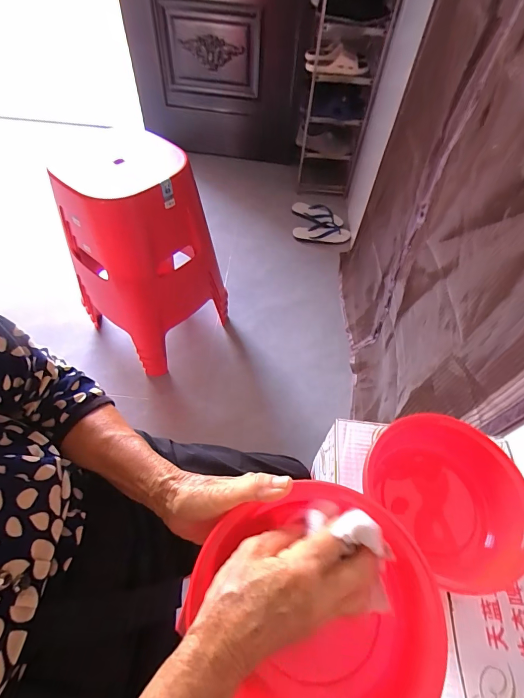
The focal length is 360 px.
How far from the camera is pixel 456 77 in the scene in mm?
766

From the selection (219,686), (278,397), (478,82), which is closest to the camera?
(219,686)

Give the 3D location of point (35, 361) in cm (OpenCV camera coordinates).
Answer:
(-20.9, 1.1, 33.0)

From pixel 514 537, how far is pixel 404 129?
1139 mm

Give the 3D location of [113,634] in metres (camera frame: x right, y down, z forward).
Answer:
(-0.134, 0.257, 0.322)

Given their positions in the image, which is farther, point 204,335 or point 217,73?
point 217,73

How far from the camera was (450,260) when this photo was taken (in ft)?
2.19

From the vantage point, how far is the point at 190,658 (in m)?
0.21

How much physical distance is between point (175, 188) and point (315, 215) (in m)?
1.00

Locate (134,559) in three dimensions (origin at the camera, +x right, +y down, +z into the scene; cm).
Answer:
(-13.3, 22.0, 37.4)

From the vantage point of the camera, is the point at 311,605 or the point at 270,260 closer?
the point at 311,605

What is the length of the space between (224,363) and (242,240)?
2.124ft

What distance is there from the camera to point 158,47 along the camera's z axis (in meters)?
1.64

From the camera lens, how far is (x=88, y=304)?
115.9 centimetres

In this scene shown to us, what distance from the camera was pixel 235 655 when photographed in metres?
0.21

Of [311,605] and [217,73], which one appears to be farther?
[217,73]

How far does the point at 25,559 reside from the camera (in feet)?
0.87

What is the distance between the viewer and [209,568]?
0.28 meters

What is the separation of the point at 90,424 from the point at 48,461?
0.05 meters

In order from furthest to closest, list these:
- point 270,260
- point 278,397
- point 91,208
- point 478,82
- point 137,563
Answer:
point 270,260 > point 278,397 > point 91,208 > point 478,82 > point 137,563

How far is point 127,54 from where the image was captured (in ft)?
5.66

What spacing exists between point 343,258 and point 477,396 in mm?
1117

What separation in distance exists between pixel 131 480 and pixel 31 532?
0.08 meters
